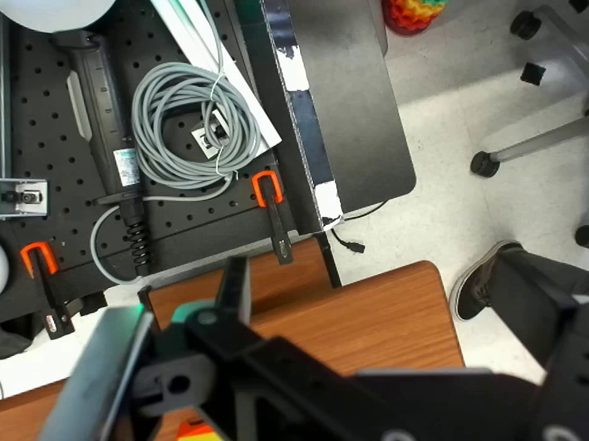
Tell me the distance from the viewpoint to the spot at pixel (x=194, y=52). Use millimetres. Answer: 476
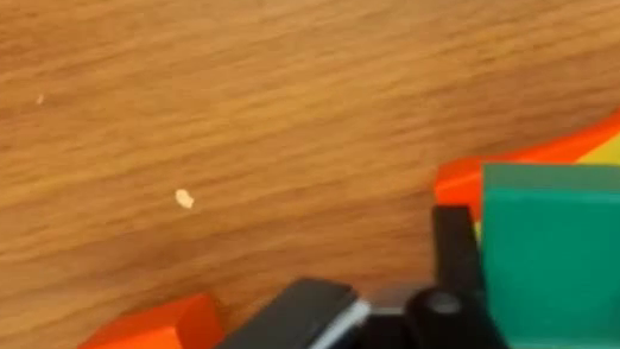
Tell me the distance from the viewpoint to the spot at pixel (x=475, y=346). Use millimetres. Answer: 109
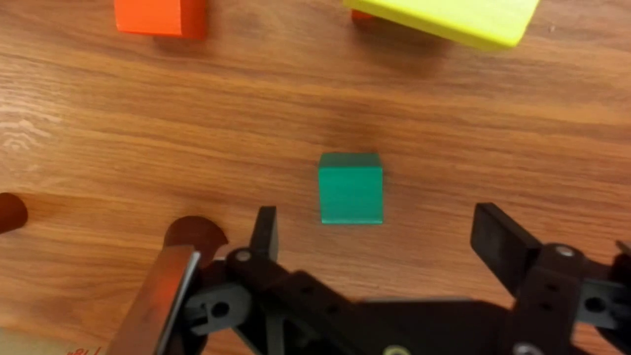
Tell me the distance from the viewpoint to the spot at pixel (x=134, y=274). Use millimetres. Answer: 244
